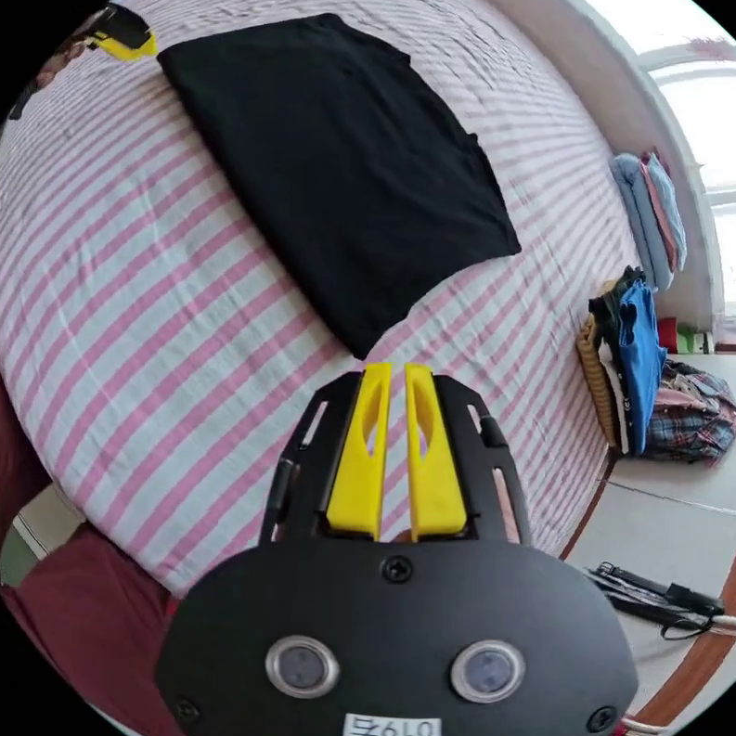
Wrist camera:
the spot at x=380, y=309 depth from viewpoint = 0.258 meters
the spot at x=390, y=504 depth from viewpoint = 0.281 meters
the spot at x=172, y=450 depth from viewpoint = 0.207 meters
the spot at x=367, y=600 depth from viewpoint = 0.039 meters
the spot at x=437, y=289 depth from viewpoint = 0.303 meters
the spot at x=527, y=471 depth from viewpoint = 0.367 meters
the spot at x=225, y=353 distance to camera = 0.228 meters
